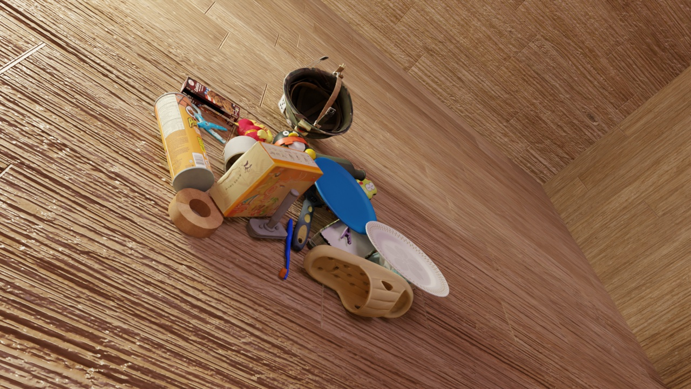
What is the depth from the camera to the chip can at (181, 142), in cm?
96.2
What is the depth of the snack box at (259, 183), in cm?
98.1
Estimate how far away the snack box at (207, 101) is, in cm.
118.2
